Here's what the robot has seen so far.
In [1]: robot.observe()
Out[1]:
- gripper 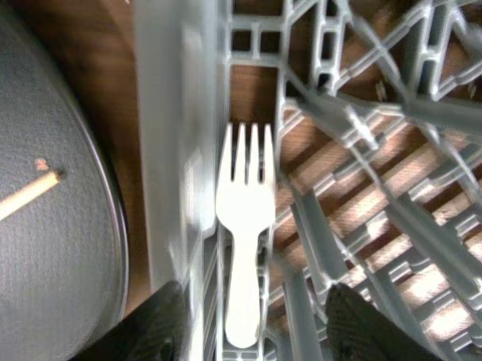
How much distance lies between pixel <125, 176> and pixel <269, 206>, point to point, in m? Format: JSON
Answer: {"estimate_m": 0.087}
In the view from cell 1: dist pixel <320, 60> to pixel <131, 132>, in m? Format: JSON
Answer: {"estimate_m": 0.107}
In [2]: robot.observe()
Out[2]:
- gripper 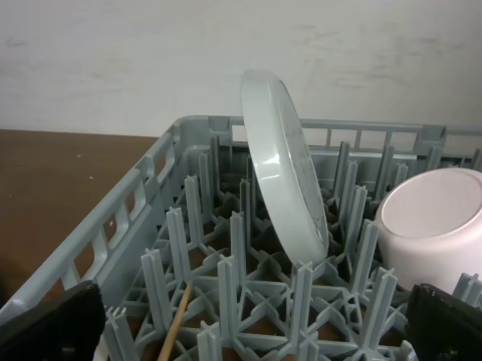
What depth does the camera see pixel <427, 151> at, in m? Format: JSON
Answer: {"estimate_m": 0.368}
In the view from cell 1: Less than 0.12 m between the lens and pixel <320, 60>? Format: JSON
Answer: {"estimate": false}
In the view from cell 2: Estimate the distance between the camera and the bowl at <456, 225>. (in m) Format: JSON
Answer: {"estimate_m": 0.213}
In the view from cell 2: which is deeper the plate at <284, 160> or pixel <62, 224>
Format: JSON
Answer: {"estimate": "pixel <62, 224>"}
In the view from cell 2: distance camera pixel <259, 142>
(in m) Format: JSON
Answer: {"estimate_m": 0.185}
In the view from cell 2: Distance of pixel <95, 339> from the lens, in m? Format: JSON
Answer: {"estimate_m": 0.093}
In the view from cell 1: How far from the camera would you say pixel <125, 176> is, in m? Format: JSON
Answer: {"estimate_m": 0.192}
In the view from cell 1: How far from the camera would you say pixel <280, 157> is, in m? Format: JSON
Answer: {"estimate_m": 0.178}
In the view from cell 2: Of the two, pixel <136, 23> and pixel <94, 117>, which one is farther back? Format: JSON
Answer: {"estimate": "pixel <94, 117>"}
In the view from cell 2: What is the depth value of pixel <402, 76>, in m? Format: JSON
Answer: {"estimate_m": 0.471}
